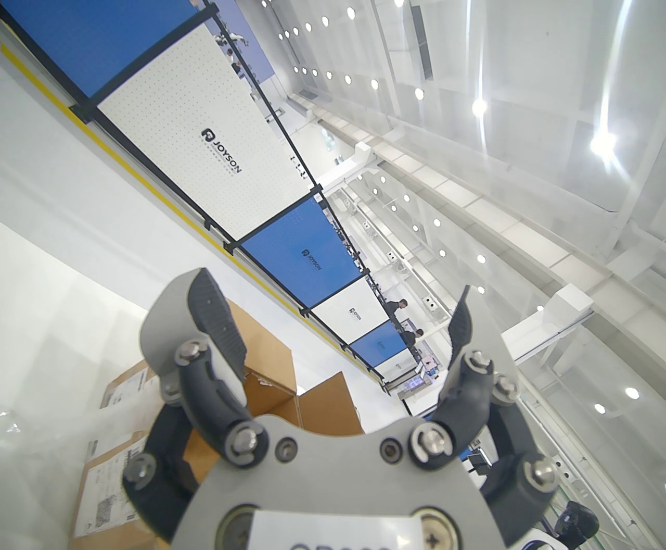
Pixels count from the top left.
Taking depth into account, point (x=545, y=253) and point (x=429, y=200) are 3.78 m apart.
Taking depth into account, point (x=586, y=194) and point (x=321, y=53) are 9.78 m apart.
Taking depth into account, point (x=305, y=200) and point (x=550, y=430) are 9.86 m apart.
The distance between the camera and point (x=550, y=430) comes out to 7.07 m.
From where the picture was taken, point (x=429, y=200) is about 8.52 m away.
From where the picture was taken, point (x=321, y=53) is about 8.96 m away.
